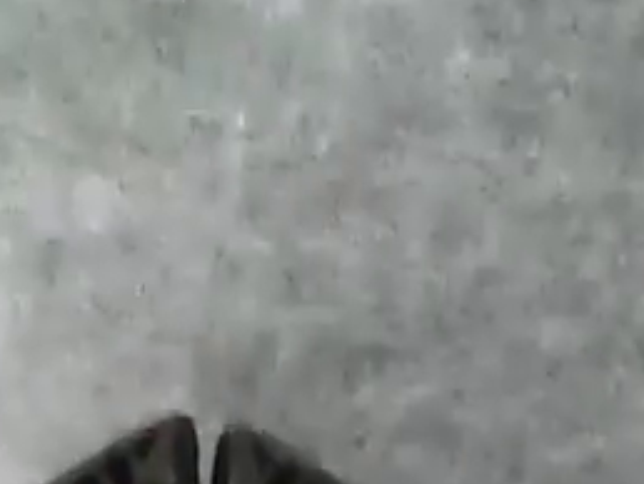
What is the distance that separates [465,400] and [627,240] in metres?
0.03

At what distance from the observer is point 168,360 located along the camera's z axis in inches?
5.40

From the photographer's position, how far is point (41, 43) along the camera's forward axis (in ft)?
0.46

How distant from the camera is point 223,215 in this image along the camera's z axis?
13.9 cm

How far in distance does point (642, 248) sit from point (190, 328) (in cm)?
5.5

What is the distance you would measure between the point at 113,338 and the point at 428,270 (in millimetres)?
39

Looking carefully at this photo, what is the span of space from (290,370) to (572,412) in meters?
0.03

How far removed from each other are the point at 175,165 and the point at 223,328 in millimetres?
21

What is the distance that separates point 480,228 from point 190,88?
4.0 centimetres

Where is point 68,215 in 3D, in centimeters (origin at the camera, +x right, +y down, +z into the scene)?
(-3.2, -0.3, 14.0)

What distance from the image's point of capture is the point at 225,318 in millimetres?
138

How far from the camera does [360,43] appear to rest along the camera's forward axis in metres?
0.14

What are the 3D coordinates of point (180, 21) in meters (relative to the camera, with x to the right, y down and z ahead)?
(-0.018, -0.028, 0.142)

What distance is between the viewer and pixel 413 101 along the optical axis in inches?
5.54

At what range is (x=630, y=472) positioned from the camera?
0.14 metres

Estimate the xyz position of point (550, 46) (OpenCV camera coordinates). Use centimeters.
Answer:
(2.8, -2.4, 14.1)

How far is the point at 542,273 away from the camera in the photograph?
0.455 ft

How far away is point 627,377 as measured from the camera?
137 millimetres
